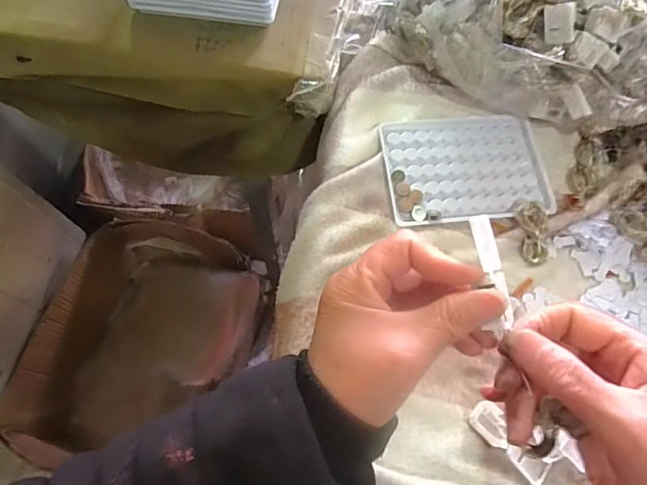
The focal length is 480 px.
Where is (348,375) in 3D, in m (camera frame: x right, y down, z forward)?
(0.011, 0.060, 0.220)

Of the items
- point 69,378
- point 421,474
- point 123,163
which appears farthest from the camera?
point 123,163

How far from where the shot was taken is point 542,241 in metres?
0.370

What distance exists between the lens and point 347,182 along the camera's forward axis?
15.12 inches

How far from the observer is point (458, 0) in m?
0.393

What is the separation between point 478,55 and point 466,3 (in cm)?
5.3

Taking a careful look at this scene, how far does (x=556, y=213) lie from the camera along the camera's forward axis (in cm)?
38.2

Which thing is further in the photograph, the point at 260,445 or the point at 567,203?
the point at 567,203

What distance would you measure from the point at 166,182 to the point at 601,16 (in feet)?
2.768

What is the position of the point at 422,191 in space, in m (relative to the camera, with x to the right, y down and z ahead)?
(0.078, -0.041, 0.382)

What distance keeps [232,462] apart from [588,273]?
293mm

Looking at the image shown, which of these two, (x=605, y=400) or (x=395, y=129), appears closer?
(x=605, y=400)

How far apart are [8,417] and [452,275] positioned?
2.653 ft

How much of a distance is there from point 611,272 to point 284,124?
0.307 m

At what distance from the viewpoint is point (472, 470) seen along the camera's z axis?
31.2 cm

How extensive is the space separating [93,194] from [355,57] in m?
0.705

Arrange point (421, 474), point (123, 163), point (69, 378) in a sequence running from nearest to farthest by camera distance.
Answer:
point (421, 474) < point (69, 378) < point (123, 163)

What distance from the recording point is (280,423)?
21.7cm

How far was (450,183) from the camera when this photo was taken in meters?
0.389

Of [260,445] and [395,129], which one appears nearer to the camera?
[260,445]

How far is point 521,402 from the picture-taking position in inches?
9.37

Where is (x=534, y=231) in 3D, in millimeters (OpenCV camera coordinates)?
(160, -9, 371)

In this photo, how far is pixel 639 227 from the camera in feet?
1.218
